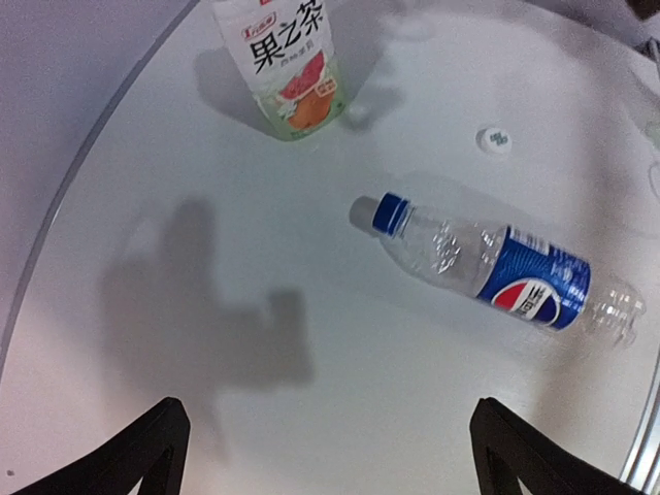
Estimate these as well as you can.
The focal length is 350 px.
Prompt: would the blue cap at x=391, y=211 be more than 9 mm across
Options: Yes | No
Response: Yes

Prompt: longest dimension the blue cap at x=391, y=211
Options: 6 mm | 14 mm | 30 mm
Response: 30 mm

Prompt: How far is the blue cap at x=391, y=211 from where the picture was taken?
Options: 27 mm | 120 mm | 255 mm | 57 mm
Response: 255 mm

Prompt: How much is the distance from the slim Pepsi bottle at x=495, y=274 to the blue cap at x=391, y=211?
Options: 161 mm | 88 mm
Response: 88 mm

